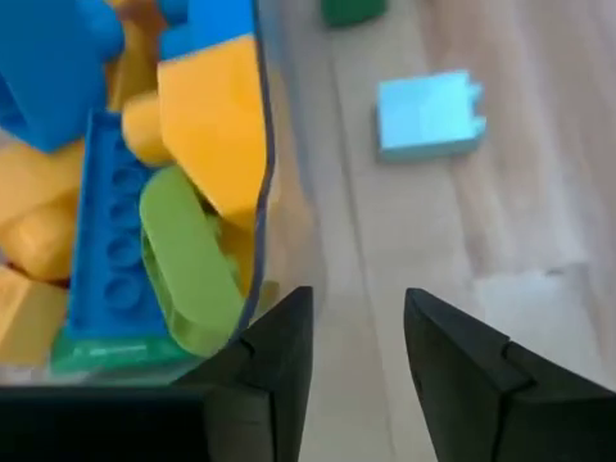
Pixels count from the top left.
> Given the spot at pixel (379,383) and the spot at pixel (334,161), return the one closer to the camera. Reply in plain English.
The nearer one is the spot at pixel (379,383).
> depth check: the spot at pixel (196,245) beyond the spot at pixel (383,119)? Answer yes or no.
no
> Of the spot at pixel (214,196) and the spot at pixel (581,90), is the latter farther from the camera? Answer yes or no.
yes
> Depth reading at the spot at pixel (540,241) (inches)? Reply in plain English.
It's roughly 6.6 inches from the lens.
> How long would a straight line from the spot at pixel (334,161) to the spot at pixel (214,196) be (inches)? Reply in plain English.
My estimate is 3.2 inches.
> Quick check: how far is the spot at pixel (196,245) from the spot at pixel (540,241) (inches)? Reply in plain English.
About 5.4 inches, straight-line.
